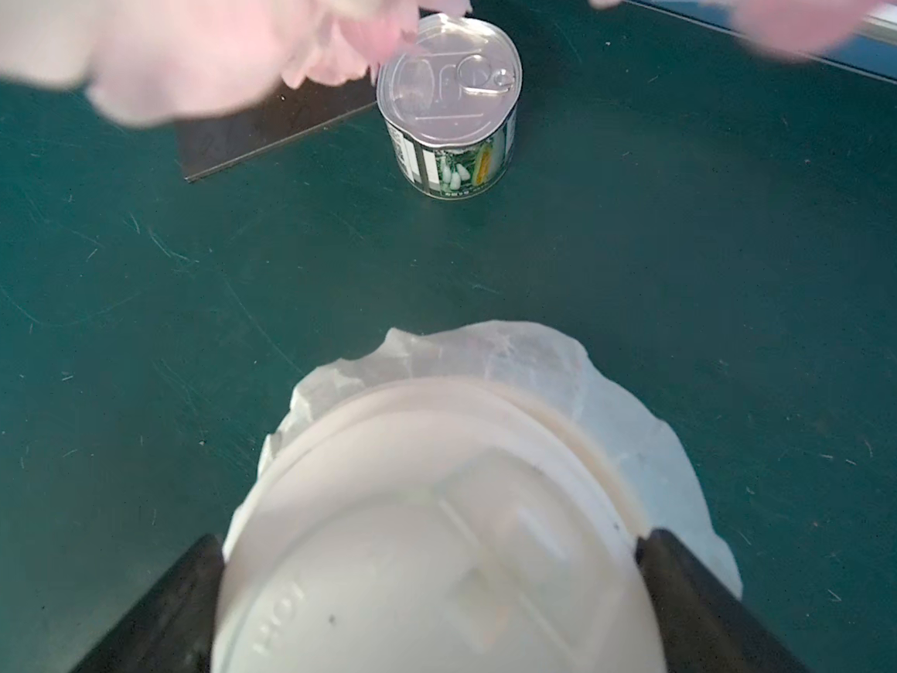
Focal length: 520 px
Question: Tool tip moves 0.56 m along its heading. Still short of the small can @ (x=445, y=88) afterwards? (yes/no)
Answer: No.

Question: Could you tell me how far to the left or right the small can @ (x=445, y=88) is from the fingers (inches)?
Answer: 0.4 in right.

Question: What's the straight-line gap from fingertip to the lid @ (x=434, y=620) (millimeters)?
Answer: 18 mm.

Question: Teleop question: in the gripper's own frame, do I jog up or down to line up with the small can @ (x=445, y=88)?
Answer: Up.

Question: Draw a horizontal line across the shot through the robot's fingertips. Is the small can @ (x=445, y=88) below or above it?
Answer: Above.

